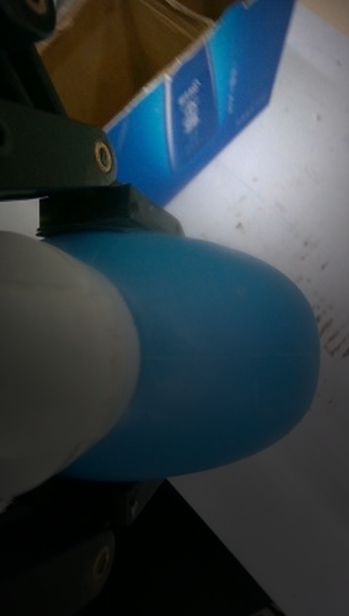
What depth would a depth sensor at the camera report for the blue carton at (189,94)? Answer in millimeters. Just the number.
250
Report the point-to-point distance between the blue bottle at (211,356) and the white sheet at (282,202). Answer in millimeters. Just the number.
336
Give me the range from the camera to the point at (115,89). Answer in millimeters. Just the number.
314
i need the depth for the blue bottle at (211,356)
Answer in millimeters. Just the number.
72
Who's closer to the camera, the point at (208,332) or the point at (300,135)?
point at (208,332)
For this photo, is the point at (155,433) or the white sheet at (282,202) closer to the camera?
point at (155,433)
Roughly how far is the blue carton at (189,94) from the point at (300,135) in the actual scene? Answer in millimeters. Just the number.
178
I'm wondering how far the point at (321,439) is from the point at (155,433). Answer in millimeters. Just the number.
326
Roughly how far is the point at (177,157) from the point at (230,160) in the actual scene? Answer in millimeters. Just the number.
92
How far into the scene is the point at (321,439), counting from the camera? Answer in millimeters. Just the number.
332
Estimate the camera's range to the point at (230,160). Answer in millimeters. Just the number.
372
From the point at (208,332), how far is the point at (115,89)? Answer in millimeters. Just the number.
337
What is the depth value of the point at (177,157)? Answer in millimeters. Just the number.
311
